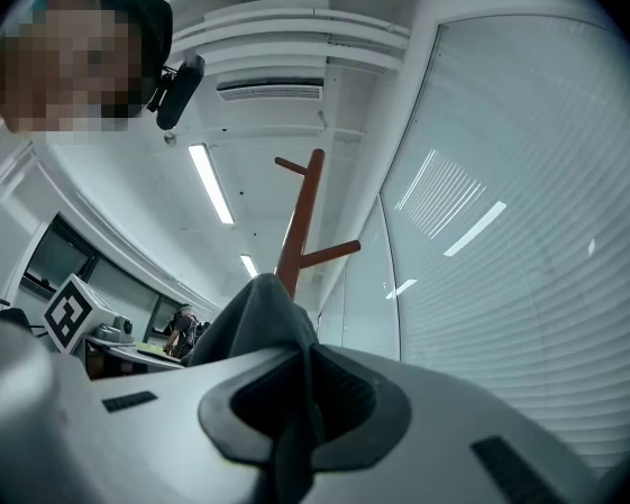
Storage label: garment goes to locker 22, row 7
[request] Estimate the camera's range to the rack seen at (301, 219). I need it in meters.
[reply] Maybe 0.24 m.
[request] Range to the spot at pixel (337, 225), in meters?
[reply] 2.71 m or so.
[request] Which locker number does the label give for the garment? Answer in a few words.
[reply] Locker 22
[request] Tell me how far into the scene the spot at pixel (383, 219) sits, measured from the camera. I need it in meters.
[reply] Approximately 1.00 m.
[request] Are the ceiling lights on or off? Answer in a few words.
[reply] They are on
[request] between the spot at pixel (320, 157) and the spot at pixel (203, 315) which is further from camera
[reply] The spot at pixel (203, 315).
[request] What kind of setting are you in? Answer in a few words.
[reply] An indoor office-like room
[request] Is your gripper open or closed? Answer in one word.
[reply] Closed
